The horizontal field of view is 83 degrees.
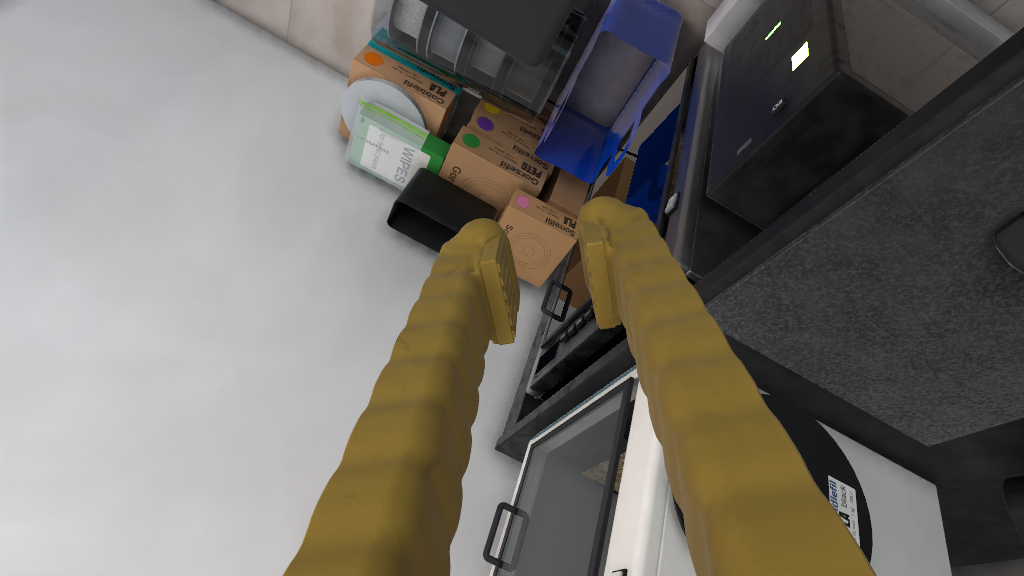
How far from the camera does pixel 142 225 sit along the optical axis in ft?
3.555

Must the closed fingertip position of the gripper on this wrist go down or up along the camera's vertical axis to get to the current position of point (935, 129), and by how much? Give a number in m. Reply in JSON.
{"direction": "up", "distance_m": 0.112}

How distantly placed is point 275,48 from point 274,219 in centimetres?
52.0

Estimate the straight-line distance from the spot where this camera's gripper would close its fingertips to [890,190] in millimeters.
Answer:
410

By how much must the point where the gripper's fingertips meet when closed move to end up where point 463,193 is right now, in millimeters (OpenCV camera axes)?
(-121, -198, 1057)

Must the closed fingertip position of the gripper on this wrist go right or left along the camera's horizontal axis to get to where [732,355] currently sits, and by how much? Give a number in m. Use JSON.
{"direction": "right", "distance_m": 0.030}

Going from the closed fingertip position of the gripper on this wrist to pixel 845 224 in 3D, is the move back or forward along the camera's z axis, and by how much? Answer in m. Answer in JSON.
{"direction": "forward", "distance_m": 0.299}

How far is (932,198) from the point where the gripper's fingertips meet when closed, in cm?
43.0

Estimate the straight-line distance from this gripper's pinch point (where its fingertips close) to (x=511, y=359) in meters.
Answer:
1.045

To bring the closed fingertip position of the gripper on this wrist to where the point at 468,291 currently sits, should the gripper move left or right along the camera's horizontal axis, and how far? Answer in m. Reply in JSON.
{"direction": "left", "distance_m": 0.028}

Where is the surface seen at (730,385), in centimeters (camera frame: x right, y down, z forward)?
(4.1, 1.8, 10.8)

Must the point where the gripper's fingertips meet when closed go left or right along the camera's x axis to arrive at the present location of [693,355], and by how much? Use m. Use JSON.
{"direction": "right", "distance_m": 0.024}

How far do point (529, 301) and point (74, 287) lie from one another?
0.867 m

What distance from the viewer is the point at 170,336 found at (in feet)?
3.299

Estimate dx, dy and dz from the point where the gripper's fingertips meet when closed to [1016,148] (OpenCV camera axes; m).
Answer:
(0.367, -0.095, 0.208)

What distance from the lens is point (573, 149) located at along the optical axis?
4.241ft

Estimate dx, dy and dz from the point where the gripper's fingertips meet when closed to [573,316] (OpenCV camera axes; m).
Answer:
(0.095, 0.061, 0.803)

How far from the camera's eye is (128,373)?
951 mm

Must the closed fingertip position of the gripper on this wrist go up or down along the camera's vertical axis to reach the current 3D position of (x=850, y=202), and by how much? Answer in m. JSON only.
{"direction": "up", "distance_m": 0.065}

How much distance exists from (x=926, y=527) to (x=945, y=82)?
577 millimetres
